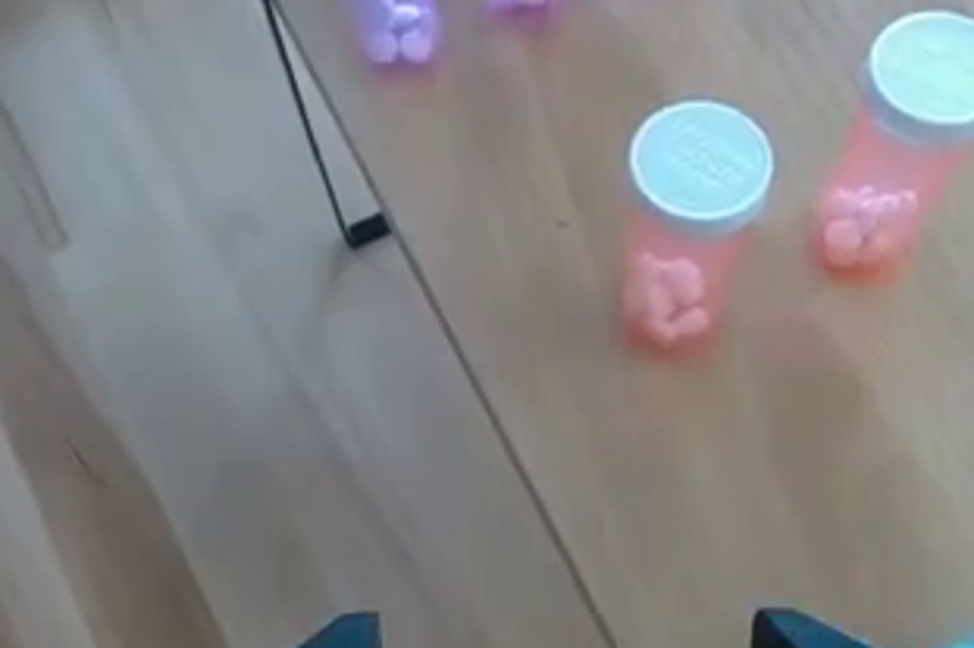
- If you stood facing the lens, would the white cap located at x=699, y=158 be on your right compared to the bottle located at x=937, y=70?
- Yes
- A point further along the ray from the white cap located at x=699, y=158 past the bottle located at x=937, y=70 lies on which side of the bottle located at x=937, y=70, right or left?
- Right
